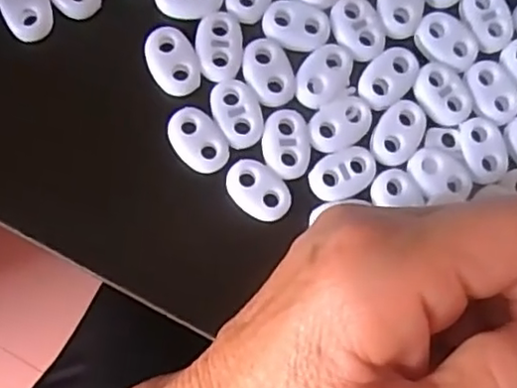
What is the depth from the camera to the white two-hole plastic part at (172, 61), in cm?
21.1
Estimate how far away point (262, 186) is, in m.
0.21
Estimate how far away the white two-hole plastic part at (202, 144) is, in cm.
21.1
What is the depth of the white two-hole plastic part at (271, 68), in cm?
21.3
